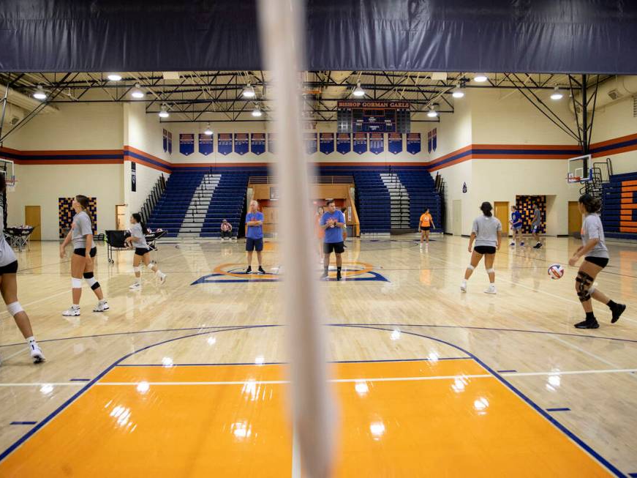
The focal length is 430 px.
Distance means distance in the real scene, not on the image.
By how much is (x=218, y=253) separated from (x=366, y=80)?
13.6 metres

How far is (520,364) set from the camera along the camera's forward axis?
12.2 feet

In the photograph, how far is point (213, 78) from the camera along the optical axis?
68.8 ft

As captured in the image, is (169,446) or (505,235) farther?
(505,235)

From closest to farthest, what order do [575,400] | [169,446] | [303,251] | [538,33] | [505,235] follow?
1. [303,251]
2. [169,446]
3. [575,400]
4. [538,33]
5. [505,235]

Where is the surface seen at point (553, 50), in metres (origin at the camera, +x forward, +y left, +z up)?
(5.28, -2.84, 2.27)

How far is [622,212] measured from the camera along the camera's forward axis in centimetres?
1868

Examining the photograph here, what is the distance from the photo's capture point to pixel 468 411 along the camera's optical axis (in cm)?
282

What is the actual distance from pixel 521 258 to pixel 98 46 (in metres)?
11.5

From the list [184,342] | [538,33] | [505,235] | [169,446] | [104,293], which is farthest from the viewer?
[505,235]

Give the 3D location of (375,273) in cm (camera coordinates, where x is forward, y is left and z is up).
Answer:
(958, -126, -76)

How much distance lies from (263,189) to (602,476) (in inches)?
973

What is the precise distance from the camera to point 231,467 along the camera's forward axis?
219 centimetres

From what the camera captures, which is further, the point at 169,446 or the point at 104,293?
the point at 104,293

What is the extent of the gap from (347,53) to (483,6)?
67.9 inches

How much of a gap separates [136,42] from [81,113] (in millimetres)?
20230

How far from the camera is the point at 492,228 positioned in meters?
6.85

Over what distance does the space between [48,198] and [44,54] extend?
19974 millimetres

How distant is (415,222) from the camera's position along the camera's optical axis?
1021 inches

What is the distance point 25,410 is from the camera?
9.26 feet

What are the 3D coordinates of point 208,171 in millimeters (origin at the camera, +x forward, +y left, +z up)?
(28380, 7258, 4443)

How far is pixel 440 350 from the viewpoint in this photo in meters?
4.12

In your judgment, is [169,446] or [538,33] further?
[538,33]
